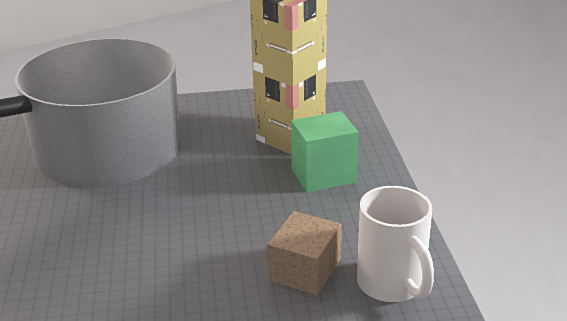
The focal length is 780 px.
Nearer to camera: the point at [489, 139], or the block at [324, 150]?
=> The block at [324, 150].
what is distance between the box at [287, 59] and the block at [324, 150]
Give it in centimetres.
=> 12.3 cm.
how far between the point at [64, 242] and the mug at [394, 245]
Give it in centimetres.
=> 37.5 cm.
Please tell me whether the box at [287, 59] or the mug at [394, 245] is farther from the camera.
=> The box.
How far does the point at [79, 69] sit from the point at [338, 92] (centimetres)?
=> 37.8 cm.
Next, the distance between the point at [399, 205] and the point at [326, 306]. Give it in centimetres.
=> 12.7 cm.
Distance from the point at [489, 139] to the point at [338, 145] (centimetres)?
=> 182.7 cm.
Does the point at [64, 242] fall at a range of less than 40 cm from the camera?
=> Nope.
